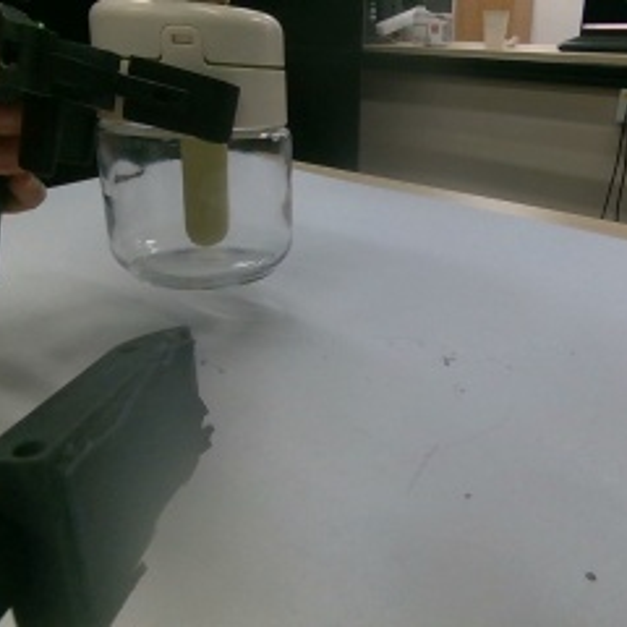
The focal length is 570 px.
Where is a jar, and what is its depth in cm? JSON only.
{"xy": [197, 194], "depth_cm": 24.6}
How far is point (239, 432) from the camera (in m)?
0.23
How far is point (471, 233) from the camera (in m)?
0.43
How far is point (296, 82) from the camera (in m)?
1.27
